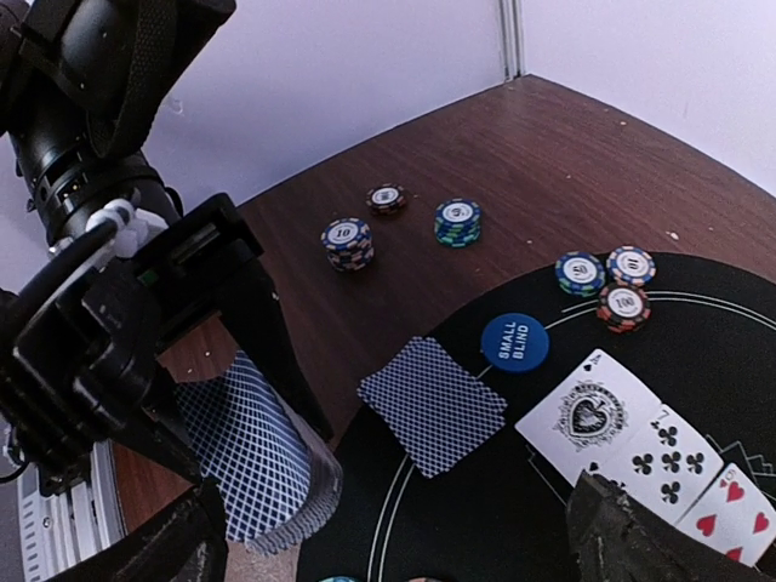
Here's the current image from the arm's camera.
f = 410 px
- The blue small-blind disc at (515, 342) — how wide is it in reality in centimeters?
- ~4.8 centimetres.
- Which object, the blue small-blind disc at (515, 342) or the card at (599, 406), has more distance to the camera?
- The blue small-blind disc.
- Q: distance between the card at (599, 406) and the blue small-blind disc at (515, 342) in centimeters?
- ~7.4 centimetres.
